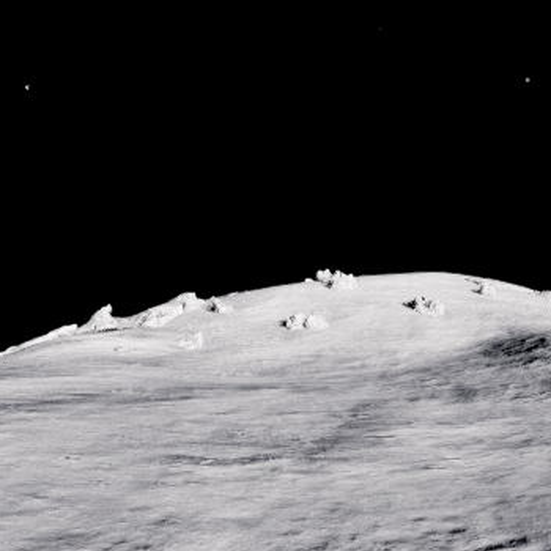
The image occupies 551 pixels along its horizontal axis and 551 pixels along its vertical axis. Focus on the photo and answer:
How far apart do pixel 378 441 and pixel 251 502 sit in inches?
350

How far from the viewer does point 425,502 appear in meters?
13.0

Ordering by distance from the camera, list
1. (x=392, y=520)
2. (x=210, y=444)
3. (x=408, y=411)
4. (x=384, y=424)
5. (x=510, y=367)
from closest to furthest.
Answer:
(x=392, y=520) → (x=210, y=444) → (x=384, y=424) → (x=408, y=411) → (x=510, y=367)

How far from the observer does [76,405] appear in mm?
27713

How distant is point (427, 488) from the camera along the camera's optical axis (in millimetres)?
14213

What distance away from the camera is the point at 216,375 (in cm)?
5193

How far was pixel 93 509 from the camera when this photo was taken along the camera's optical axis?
12.3 metres

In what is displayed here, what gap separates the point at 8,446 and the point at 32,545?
30.1 ft

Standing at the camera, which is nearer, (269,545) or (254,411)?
(269,545)

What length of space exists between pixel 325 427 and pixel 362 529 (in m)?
12.4

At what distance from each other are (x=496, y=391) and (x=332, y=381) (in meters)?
16.4

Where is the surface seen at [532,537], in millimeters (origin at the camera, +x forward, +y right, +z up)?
(10494, 5845, -5980)

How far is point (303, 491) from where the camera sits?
1417 centimetres

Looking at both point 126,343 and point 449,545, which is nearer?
point 449,545

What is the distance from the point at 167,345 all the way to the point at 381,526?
62.8m

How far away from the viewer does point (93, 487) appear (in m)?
13.9

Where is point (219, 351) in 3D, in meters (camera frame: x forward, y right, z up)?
(70.90, -7.94, -11.56)

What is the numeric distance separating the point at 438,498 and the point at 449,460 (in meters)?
4.26

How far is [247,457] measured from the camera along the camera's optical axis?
17837 millimetres

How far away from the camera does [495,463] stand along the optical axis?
16.7m

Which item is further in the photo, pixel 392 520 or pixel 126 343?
pixel 126 343

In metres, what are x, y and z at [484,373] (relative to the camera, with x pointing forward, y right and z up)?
(43.07, 18.24, -8.97)

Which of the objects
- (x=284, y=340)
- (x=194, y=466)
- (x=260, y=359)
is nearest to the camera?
(x=194, y=466)
